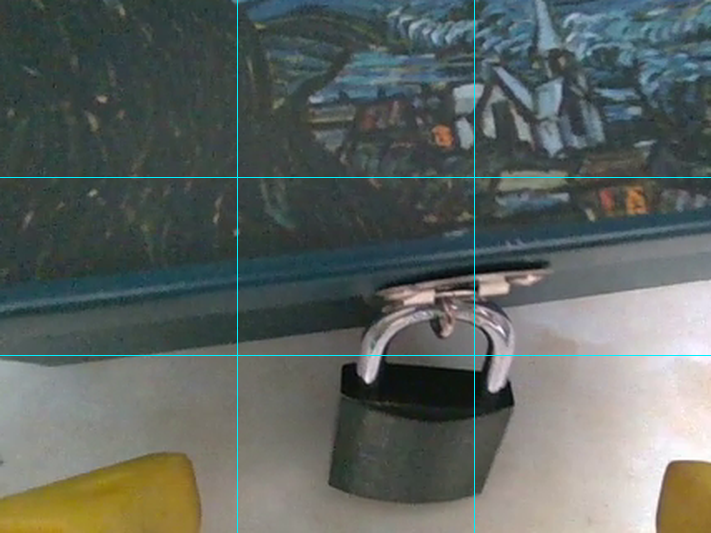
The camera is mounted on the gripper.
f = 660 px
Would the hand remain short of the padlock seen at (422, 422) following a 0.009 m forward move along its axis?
yes

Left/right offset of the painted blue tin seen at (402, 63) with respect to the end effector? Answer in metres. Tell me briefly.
0.003 m left.

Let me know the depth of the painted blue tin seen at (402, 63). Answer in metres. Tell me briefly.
0.078 m or so.

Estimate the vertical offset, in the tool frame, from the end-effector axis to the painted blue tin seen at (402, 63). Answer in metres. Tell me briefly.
0.058 m up relative to the gripper axis.

